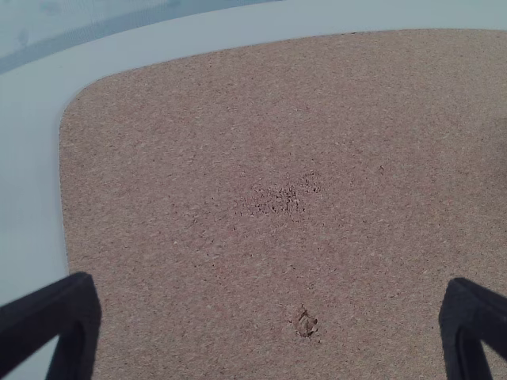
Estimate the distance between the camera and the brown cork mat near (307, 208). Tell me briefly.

9 inches.

